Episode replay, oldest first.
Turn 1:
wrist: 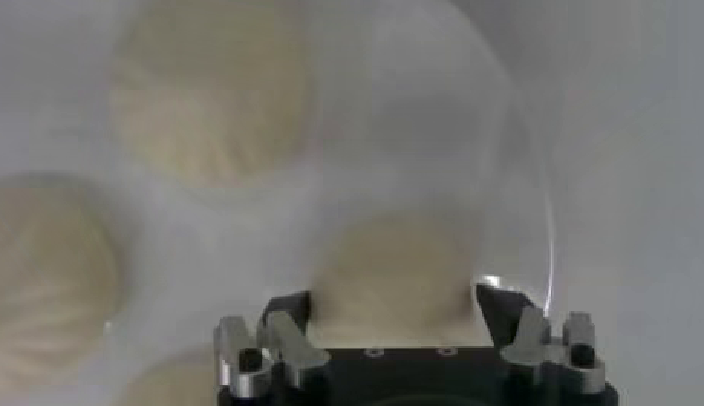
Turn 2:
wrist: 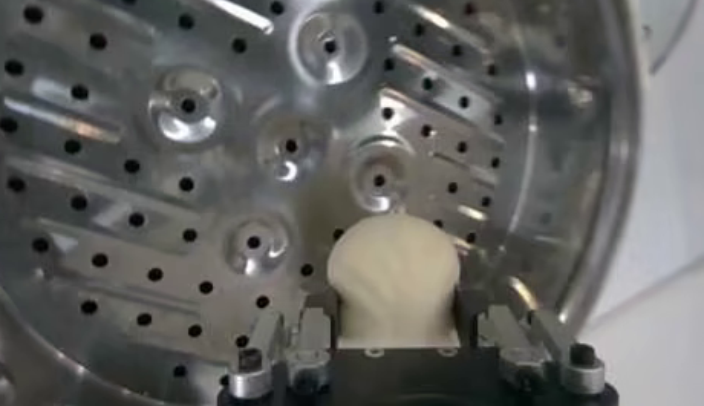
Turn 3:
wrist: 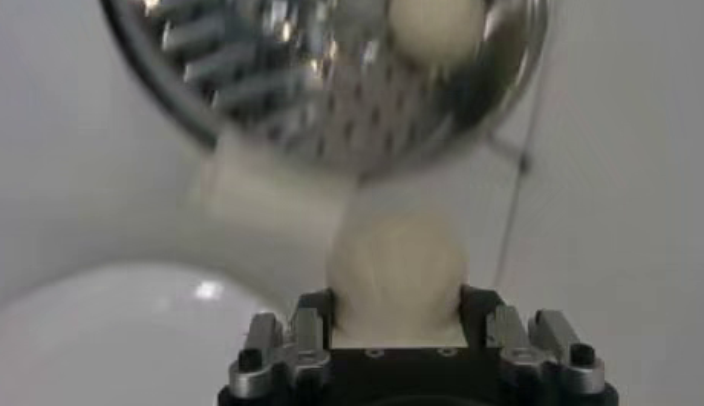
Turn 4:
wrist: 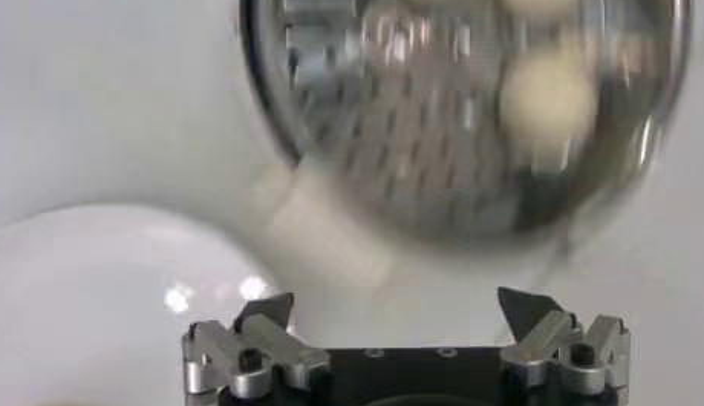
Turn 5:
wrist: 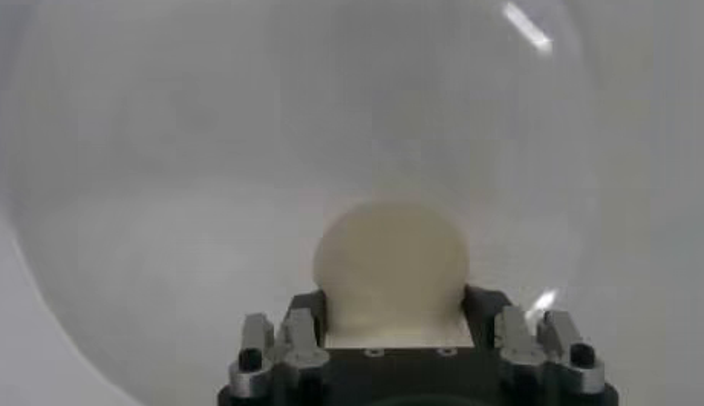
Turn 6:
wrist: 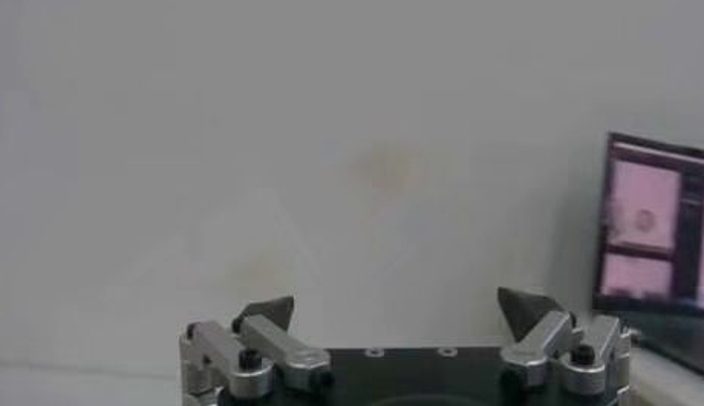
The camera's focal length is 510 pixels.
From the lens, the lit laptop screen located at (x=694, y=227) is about 71.2 centimetres away.
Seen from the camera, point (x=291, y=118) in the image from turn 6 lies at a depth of 69.0 centimetres.
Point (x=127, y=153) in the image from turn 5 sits 25.7 centimetres from the camera.
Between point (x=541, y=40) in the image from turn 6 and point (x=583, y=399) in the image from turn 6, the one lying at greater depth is point (x=541, y=40) in the image from turn 6.
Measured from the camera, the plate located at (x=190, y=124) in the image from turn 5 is 26.3 centimetres away.
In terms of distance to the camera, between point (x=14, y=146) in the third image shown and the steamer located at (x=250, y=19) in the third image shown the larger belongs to point (x=14, y=146) in the third image shown.
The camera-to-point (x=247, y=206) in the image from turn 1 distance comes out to 22.5 centimetres.
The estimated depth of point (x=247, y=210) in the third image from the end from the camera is 46.9 centimetres.
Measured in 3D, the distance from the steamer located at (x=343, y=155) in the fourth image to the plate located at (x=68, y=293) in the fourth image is 26.6 centimetres.
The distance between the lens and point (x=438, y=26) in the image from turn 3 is 36.2 centimetres.
